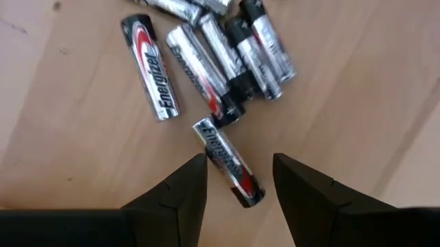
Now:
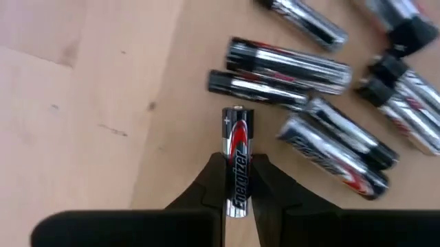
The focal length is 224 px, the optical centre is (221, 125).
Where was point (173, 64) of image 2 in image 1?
out of view
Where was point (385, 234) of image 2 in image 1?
on the gripper
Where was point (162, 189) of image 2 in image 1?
[59, 92]
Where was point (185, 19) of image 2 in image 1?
out of view
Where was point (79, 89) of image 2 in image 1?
out of view
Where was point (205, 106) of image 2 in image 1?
[109, 13]
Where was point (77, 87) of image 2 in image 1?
out of view
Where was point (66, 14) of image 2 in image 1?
out of view
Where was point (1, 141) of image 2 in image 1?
out of view
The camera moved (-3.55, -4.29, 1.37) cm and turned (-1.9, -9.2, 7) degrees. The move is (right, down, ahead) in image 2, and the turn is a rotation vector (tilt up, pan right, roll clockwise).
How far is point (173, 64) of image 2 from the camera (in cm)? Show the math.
Same point in image 1: out of view, so can't triangulate
Depth by eye ≈ 9.6 cm
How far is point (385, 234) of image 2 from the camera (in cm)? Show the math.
Same point in image 1: it moves with the camera, so can't triangulate
Depth by eye ≈ 3.6 cm
